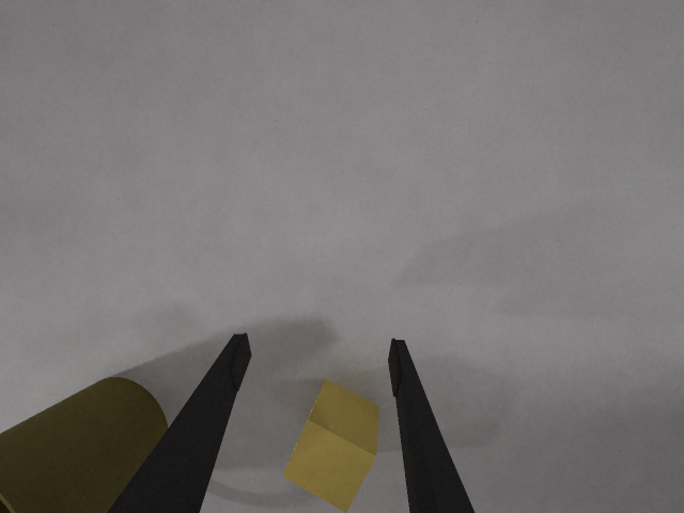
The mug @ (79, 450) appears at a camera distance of 6 in.
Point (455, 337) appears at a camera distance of 6 in.
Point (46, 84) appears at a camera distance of 8 in.
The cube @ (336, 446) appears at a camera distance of 6 in.
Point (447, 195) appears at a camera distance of 6 in.
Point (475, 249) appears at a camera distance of 6 in.
